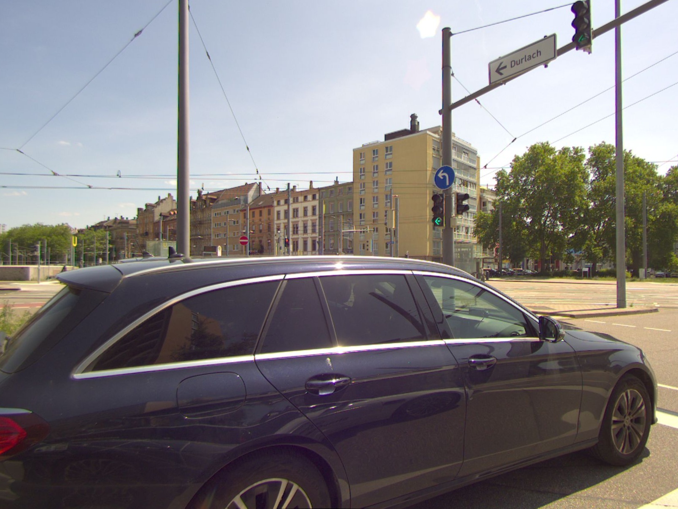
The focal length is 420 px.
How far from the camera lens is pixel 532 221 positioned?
6178 centimetres

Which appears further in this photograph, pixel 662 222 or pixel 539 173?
pixel 662 222

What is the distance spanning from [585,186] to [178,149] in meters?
74.5

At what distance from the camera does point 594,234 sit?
208ft

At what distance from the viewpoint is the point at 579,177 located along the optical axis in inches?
2585

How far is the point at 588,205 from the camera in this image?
7316 centimetres

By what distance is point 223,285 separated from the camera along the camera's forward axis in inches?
73.3

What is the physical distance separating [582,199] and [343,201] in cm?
3894

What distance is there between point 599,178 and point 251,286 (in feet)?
252

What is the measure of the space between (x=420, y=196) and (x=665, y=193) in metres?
37.7

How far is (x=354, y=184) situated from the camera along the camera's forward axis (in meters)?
78.1

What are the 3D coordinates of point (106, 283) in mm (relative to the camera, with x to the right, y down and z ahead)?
(-939, 115, 1660)

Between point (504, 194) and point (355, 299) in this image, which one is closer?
point (355, 299)

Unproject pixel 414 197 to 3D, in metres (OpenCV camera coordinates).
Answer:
(12.47, -9.02, 69.45)

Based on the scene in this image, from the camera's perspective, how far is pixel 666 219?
63.4 metres

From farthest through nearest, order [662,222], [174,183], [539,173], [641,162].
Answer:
[641,162]
[662,222]
[539,173]
[174,183]

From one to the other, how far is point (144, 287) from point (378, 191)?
73905 mm

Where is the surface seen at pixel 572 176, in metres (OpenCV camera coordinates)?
(32.55, -10.42, 59.20)

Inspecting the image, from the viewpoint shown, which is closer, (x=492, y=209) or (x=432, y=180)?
(x=432, y=180)

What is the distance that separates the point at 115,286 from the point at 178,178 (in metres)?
7.71

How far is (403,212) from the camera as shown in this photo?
70.8 metres

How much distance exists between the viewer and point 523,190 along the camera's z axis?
6581 centimetres

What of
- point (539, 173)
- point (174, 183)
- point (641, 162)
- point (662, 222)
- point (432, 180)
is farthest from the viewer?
point (641, 162)
